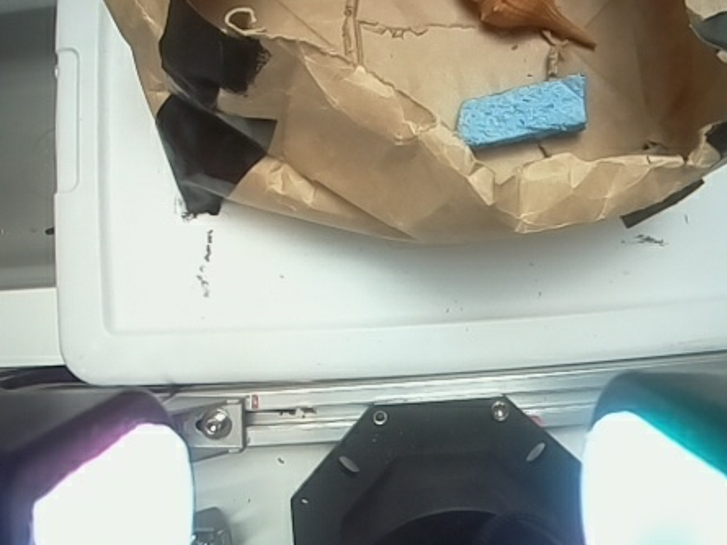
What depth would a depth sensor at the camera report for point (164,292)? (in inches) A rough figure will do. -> Approximately 11 inches
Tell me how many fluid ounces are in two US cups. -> 16 US fluid ounces
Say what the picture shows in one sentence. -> It shows a view down onto an open, crumpled brown paper container holding a blue block and a pointed orange-brown object, set on a white plastic surface above some metal and black hardware.
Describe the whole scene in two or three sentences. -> A crumpled brown paper bag or liner with black patches rests on a white plastic surface with a raised rim, and inside it are a blue, rough-textured block and an orange-brown object with a pointed end. Below the white surface are a metal rail and a black angular part with screws. Two dark shapes with brightly glowing areas stand at the lower left and lower right.
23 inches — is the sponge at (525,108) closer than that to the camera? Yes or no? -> Yes
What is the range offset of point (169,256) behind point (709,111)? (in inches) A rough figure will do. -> Approximately 3 inches
